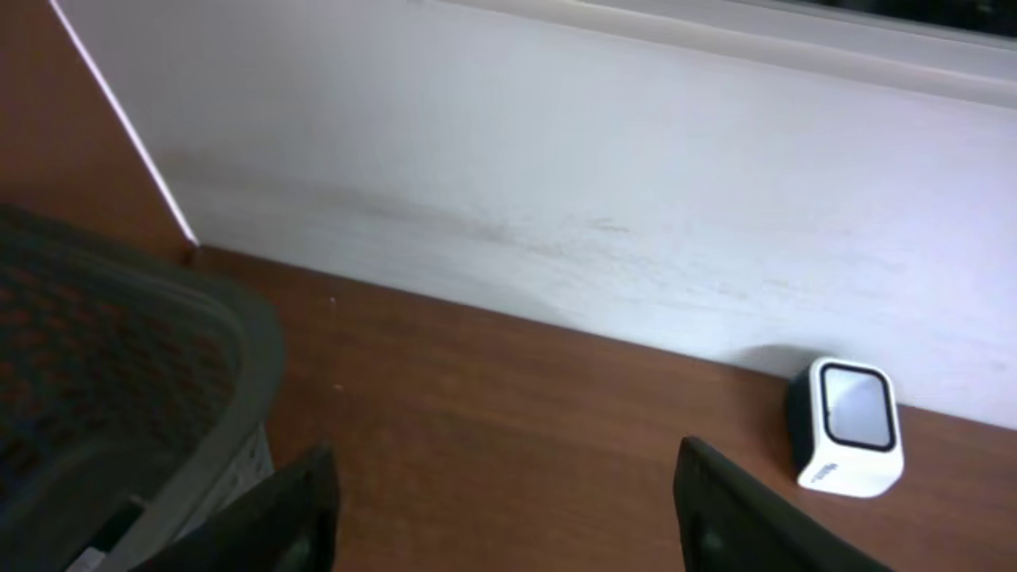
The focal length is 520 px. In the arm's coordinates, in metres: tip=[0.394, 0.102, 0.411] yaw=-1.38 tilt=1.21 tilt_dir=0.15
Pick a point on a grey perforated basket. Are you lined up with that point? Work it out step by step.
Grey perforated basket: pixel (143, 342)
Going straight down, the gripper lands: below the image
Error right in the image ≈ -0.224 m
Error up in the image ≈ 0.164 m
Image right, in the arm's axes = (cos(yaw), sin(yaw)) = (cos(-1.38), sin(-1.38)) = (0.190, -0.982)
Image up, in the arm's axes = (-sin(yaw), cos(yaw)) = (0.982, 0.190)
Move = error right * image right + error up * image up = -0.224 * (0.190, -0.982) + 0.164 * (0.982, 0.190) = (0.118, 0.251) m
Goal = tip + move = (0.394, 0.102) + (0.118, 0.251) = (0.512, 0.353) m
Distance to move = sqrt(0.118^2 + 0.251^2) = 0.277 m
Lined up (within 0.02 m)? 0.277 >= 0.02, so no
